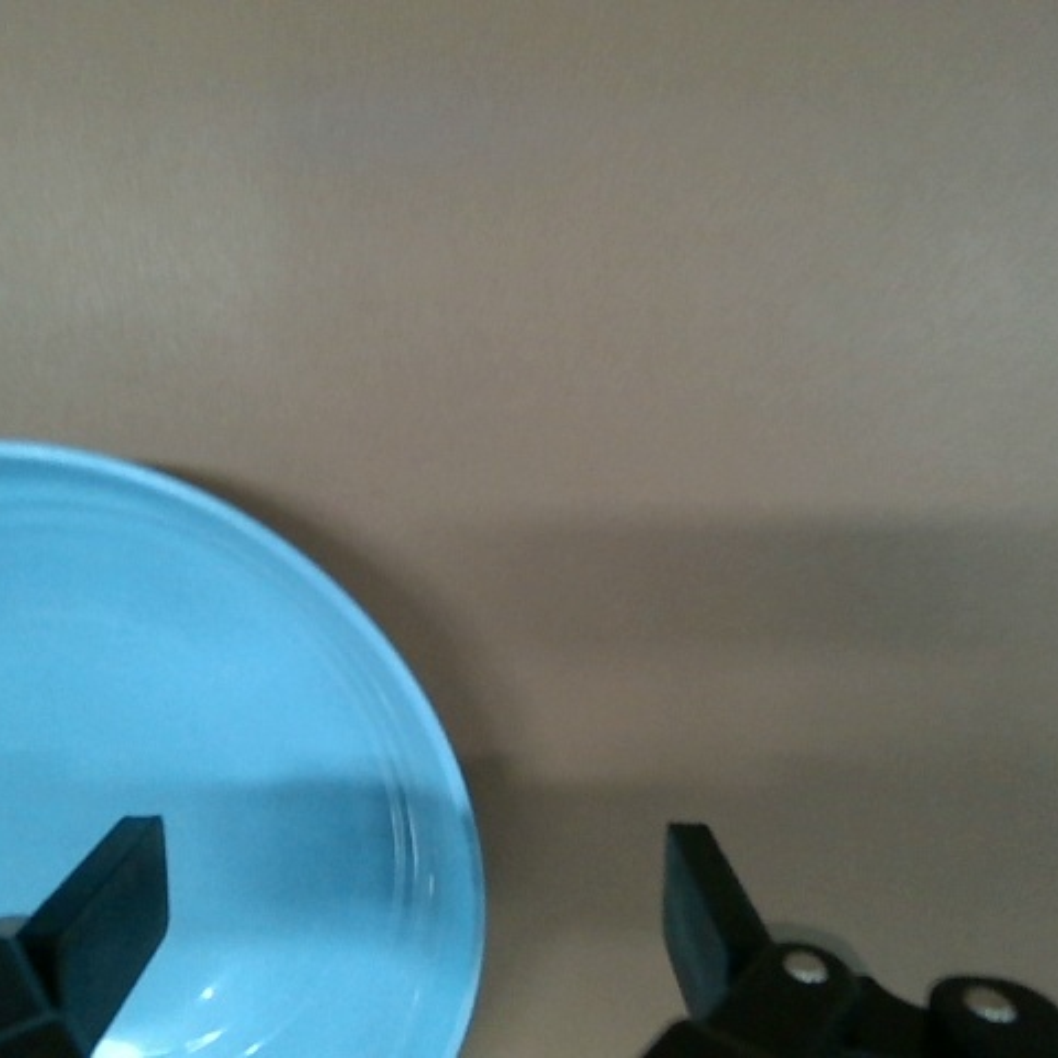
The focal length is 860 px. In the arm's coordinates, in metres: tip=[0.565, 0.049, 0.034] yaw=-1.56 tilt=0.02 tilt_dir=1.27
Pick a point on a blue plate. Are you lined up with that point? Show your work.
Blue plate: pixel (36, 644)
Spot straight below the gripper: (432, 785)
Gap right in the picture ≈ -0.093 m
Gap up in the picture ≈ 0.030 m
Picture right, in the arm's axes = (cos(yaw), sin(yaw)) = (cos(-1.56), sin(-1.56)) = (0.011, -1.000)
Picture up, in the arm's axes = (-sin(yaw), cos(yaw)) = (1.000, 0.011)
Move = gap right × picture right + gap up × picture up = -0.093 × (0.011, -1.000) + 0.030 × (1.000, 0.011) = (0.029, 0.093) m
Goal = tip + move = (0.565, 0.049) + (0.029, 0.093) = (0.594, 0.142) m
Distance to move = √(0.029² + 0.093²) = 0.097 m
Lined up (within 0.02 m)? 0.097 ≥ 0.02, so no
